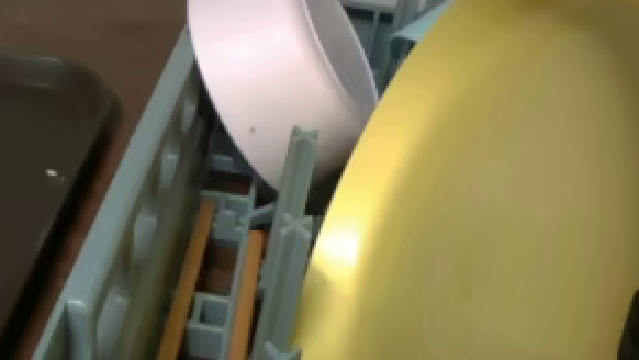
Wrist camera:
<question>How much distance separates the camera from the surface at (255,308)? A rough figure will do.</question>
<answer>30 centimetres</answer>
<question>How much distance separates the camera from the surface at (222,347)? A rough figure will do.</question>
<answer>29 centimetres</answer>
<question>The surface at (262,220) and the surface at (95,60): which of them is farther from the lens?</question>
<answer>the surface at (95,60)</answer>
